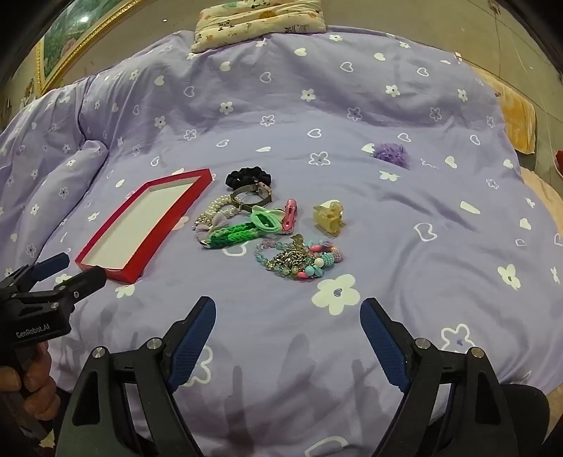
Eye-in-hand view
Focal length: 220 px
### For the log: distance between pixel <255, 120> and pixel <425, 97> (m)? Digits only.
0.502

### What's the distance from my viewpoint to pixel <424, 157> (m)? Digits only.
0.402

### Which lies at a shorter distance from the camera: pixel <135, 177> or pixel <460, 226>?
pixel <460, 226>

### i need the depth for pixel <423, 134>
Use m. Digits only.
0.452

